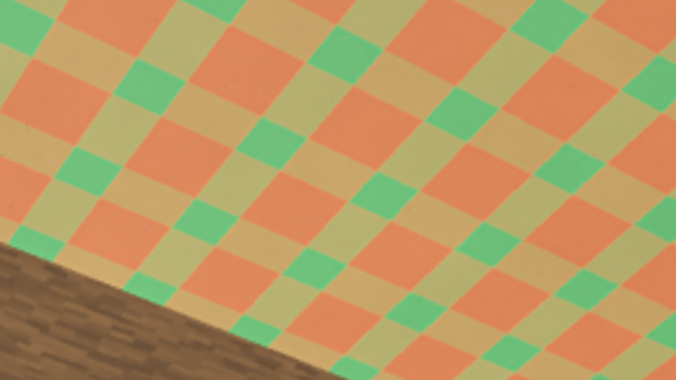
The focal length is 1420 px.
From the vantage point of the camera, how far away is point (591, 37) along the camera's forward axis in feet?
1.556

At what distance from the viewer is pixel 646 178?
20.50 inches

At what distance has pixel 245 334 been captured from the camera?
23.11 inches

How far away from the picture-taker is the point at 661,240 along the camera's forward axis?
545 millimetres

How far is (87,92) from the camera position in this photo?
49.3 cm

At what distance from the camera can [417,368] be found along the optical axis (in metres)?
0.602
